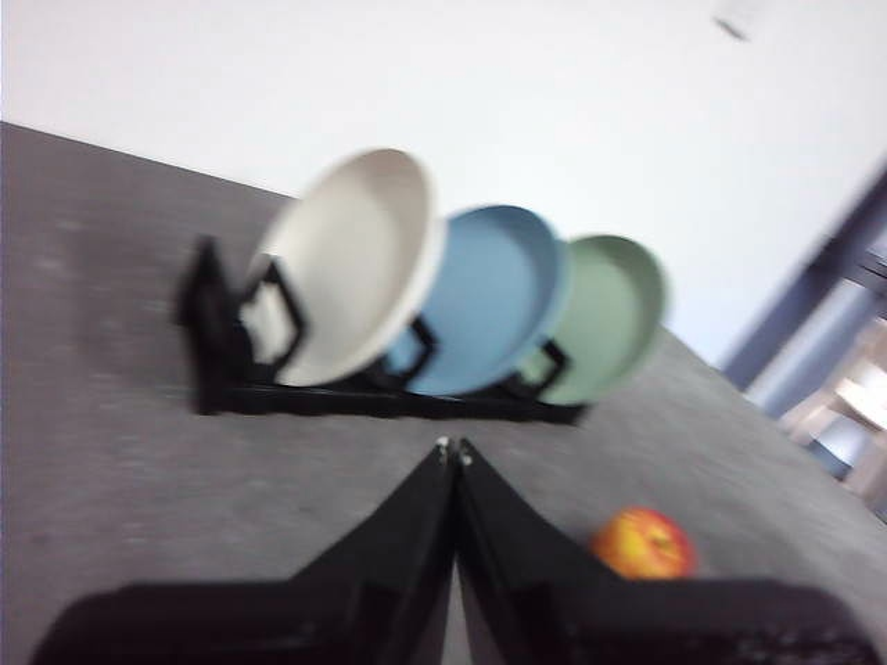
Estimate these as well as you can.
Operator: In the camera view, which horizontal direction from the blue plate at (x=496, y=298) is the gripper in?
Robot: left
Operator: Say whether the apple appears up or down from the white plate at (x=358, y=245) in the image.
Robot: down
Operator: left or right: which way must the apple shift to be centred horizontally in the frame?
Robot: left
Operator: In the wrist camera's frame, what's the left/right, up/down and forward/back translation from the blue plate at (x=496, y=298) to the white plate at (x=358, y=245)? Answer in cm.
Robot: left: 11.8, up: 4.1, back: 4.3
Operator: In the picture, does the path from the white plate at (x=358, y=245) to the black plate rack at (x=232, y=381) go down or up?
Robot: down
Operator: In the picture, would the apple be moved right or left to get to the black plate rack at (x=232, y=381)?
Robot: left
